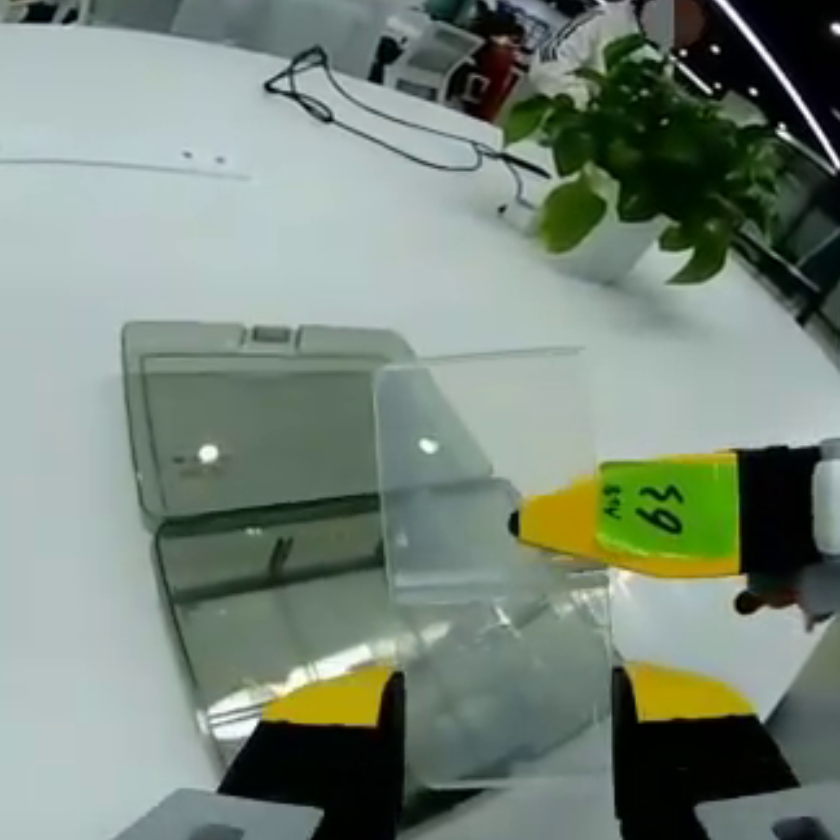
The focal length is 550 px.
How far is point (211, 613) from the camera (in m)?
0.18
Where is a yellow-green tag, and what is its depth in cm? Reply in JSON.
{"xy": [665, 509], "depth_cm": 10.6}
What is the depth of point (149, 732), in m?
0.14
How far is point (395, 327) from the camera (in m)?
0.38
